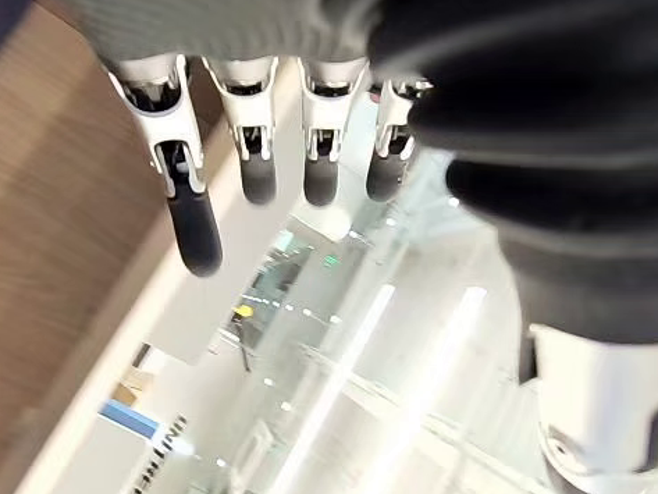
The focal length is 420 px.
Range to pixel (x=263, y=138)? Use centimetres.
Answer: 17.8 centimetres
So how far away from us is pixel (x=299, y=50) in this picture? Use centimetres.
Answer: 7.4 centimetres
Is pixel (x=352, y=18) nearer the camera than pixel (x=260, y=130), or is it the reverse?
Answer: pixel (x=352, y=18)
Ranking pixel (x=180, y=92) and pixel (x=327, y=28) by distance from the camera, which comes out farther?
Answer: pixel (x=180, y=92)
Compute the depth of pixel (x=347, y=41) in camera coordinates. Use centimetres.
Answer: 7.0 centimetres
